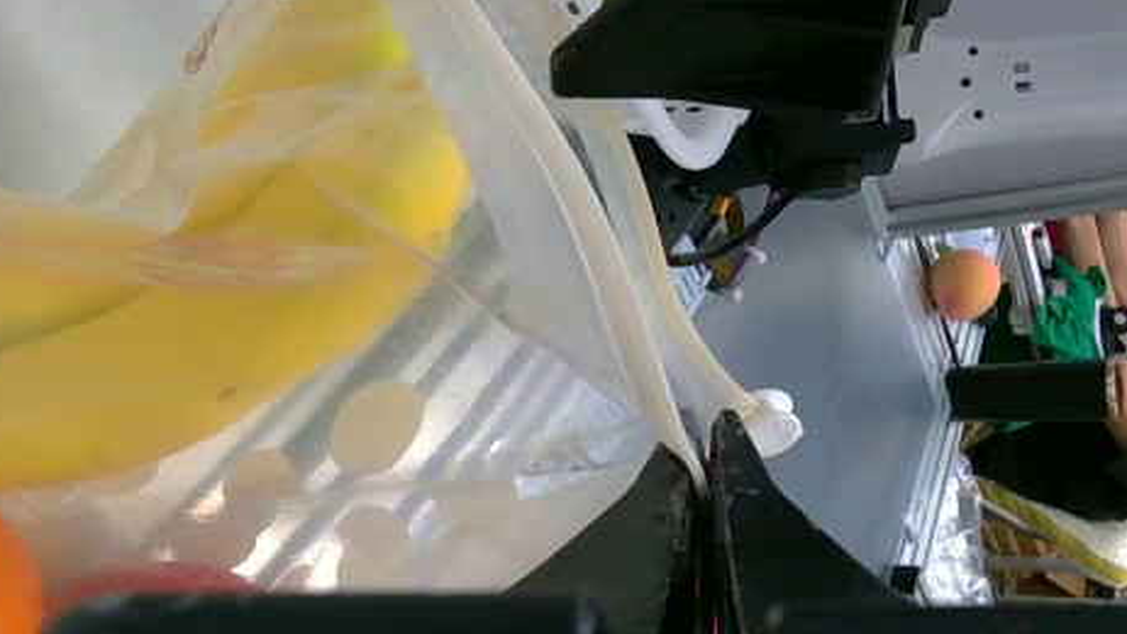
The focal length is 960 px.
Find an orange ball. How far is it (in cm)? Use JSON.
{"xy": [967, 281], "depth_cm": 101.5}
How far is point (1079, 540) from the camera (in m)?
1.738
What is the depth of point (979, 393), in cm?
104.8
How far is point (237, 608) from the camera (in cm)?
3.5
